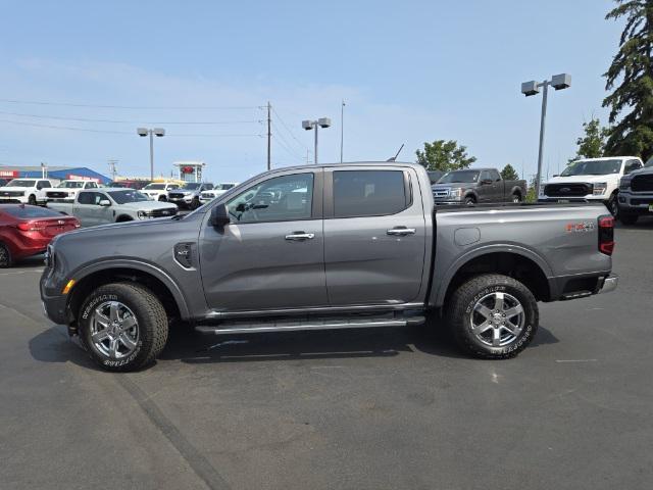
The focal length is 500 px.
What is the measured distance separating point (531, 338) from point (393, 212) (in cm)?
176

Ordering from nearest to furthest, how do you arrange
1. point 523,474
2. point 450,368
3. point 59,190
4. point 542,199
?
point 523,474
point 450,368
point 542,199
point 59,190

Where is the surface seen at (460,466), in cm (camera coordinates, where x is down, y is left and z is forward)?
(133, -81, 301)

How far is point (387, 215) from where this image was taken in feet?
15.4

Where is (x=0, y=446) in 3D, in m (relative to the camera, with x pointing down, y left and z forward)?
(1.34, 2.17, 3.33)

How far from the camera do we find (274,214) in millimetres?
4672

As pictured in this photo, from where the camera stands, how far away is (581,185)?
15805 mm

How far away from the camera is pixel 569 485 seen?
2.79m

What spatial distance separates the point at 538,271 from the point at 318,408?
256cm

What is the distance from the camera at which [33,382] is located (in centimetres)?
445

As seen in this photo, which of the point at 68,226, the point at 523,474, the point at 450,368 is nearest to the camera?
the point at 523,474

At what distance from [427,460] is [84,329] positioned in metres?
3.32

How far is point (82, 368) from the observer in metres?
4.80

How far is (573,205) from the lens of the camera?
486 centimetres

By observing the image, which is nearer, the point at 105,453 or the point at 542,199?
the point at 105,453

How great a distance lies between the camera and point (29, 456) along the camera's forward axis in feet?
10.5

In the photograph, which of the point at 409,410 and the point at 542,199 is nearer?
the point at 409,410

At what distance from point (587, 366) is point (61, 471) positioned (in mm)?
4269

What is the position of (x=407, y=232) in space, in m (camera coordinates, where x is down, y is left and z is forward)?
(-0.12, -0.75, 4.60)

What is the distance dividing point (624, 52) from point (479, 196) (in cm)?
1814

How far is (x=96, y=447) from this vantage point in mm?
3311

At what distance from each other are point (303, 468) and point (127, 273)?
2645 mm
